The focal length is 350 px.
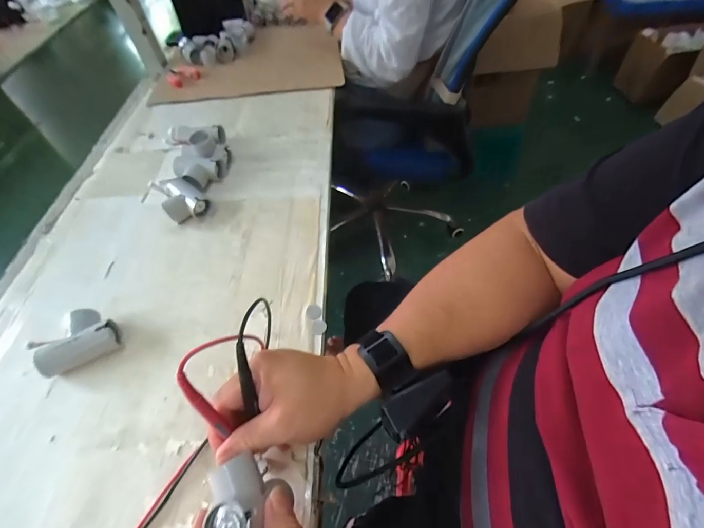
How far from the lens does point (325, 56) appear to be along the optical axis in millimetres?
901

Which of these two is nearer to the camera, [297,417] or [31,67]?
[297,417]

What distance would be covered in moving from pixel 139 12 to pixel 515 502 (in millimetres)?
1040

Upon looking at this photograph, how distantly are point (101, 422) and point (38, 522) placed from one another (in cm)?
8.4

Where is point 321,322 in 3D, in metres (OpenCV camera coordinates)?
(-0.035, 0.068, 0.411)

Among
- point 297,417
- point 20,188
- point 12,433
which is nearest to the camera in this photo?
point 297,417

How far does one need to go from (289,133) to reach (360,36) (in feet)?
1.024

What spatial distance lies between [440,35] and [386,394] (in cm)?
83.9

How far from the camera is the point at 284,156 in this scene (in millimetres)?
599

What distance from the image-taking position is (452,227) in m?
1.414

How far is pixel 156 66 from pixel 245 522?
97.0 cm

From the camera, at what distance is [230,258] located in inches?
18.77

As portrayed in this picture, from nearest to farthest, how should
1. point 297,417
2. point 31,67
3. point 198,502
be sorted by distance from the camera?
1. point 297,417
2. point 198,502
3. point 31,67

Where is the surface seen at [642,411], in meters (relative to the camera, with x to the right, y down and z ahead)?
(0.156, 0.079, 0.189)

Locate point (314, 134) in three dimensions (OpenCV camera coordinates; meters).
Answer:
(-0.069, -0.234, 0.638)

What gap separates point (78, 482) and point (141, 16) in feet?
2.891

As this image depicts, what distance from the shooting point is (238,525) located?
0.756 feet

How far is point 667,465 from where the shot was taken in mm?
183

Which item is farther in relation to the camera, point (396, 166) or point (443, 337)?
point (396, 166)

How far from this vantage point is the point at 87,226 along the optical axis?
522mm

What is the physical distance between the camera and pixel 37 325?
1.377 ft

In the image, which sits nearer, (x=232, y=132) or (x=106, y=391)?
(x=106, y=391)

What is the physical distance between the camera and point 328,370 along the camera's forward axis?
29.6cm
